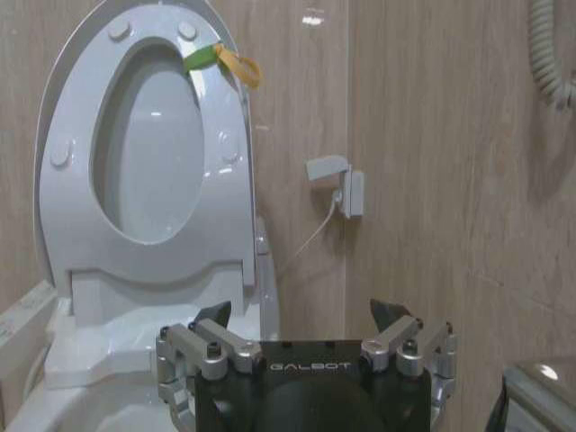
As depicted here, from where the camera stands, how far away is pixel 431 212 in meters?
0.48

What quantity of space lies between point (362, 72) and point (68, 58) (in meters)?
0.66

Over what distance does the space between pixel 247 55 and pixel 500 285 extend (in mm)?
759

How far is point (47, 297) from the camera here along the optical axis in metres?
0.56

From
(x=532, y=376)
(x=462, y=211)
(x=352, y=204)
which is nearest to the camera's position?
(x=532, y=376)

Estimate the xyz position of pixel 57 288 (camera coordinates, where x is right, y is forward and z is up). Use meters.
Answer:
(-0.431, 0.538, -0.092)

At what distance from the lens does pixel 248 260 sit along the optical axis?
558 millimetres

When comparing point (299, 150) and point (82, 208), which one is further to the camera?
point (299, 150)

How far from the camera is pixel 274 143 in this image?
35.06 inches

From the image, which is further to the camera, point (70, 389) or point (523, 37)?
point (70, 389)

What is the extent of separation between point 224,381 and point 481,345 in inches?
15.22

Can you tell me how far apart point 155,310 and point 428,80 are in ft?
1.96

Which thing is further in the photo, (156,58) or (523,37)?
(156,58)

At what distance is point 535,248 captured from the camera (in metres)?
0.30

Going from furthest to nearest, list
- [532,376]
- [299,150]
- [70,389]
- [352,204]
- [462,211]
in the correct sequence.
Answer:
[299,150] > [352,204] > [70,389] > [462,211] > [532,376]

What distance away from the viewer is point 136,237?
0.58 metres

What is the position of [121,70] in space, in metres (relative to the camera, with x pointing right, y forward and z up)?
(-0.323, 0.561, 0.219)

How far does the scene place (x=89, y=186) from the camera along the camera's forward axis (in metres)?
0.51

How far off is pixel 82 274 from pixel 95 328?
8.1 centimetres

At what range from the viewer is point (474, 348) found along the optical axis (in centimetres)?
39.2

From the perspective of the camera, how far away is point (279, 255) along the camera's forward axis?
36.01 inches

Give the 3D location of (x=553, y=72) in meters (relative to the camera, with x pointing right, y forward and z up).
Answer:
(0.224, 0.245, 0.095)

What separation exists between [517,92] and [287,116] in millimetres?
638
